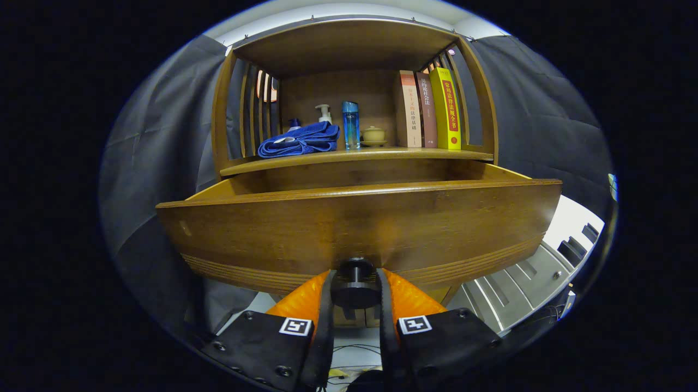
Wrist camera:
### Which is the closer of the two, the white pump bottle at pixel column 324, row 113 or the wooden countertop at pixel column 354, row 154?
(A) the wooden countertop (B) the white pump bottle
(A) the wooden countertop

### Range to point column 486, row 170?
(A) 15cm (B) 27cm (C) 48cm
(B) 27cm

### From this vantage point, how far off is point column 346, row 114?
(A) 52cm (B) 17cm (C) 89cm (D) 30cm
(A) 52cm

